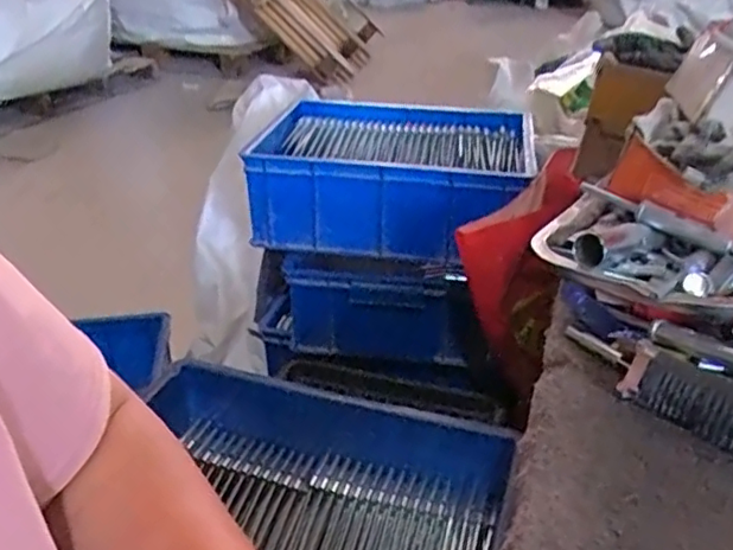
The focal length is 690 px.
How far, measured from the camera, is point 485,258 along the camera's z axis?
2.581 feet

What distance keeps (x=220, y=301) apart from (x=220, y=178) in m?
0.261

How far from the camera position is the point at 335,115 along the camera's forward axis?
119.5 centimetres

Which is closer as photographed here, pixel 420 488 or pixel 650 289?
pixel 650 289

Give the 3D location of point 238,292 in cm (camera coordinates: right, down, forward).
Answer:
(-25.6, 3.5, 138.5)

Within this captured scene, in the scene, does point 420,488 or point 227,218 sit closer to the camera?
point 420,488

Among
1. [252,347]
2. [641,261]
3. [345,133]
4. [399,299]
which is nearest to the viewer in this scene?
[641,261]

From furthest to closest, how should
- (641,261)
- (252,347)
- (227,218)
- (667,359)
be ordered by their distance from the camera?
(227,218), (252,347), (641,261), (667,359)

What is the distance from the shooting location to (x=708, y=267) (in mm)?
548

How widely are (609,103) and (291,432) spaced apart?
52.3cm

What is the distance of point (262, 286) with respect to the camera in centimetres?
125.0

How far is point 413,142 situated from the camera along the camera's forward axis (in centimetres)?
114.2

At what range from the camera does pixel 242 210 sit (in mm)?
1407

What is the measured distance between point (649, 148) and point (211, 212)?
3.263 ft

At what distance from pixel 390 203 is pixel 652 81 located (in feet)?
1.188

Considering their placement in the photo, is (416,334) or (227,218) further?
(227,218)

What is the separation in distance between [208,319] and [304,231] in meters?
0.479

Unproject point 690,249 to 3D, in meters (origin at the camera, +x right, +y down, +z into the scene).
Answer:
(0.267, -0.021, 0.568)

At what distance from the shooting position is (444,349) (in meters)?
1.029

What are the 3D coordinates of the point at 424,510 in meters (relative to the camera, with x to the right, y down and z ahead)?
(0.059, 0.241, 0.705)

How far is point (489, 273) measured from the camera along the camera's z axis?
31.50 inches

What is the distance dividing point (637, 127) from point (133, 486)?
49.6 cm

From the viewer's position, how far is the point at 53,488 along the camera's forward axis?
1.046 ft
